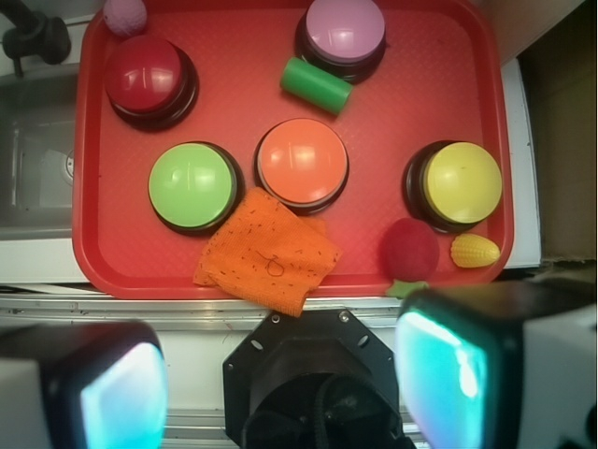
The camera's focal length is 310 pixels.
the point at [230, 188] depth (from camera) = 10.1 inches
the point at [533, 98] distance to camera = 11.6 inches
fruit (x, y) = [409, 250]
